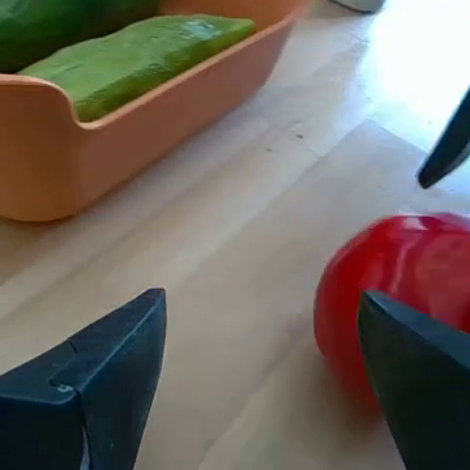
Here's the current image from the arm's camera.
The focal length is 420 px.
To point the jaws dead-on at the tomato at pixel x=441, y=260, how much should they move horizontally and vertically in the gripper frame?
Answer:
Depth aside, aligning with the tomato at pixel x=441, y=260 needs a move of 4.9 centimeters to the right and 1.1 centimeters up.
How far forward is the tomato at pixel x=441, y=260, measured from the fingertips along where the gripper points?
Answer:
Projected onto the approach axis, the distance from the fingertips to the tomato at pixel x=441, y=260 comes to 1.0 centimeters.
